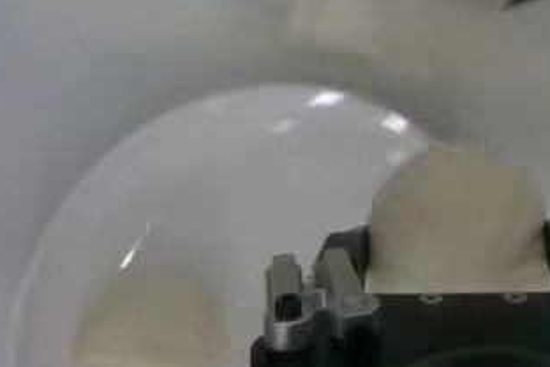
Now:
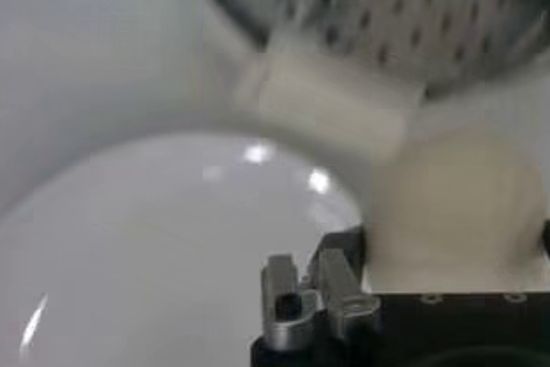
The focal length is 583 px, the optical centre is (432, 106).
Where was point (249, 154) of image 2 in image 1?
[316, 105]
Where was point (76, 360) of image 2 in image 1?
[160, 348]
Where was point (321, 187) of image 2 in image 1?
[396, 136]
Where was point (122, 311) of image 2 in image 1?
[200, 291]
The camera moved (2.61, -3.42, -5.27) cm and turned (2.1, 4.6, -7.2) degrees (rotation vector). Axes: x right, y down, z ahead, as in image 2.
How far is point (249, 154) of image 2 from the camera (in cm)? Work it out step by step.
Same point in image 1: (316, 105)
Lens distortion: small
Without the rotation = (316, 105) rotated by (-2.1, -4.6, 7.2) degrees = (266, 109)
Shift in y = 109 − 154 = -45 px
Pixels from centre = 109 − 106 = 3 px
Depth = (focal length × move down − pixels from centre × move ahead) / shift = (583 × (-3.42) − 3 × (-5.27)) / (-45) = (-1993.86 − (-15.81)) / (-45) = -1978.05 / (-45) = 44.0 cm
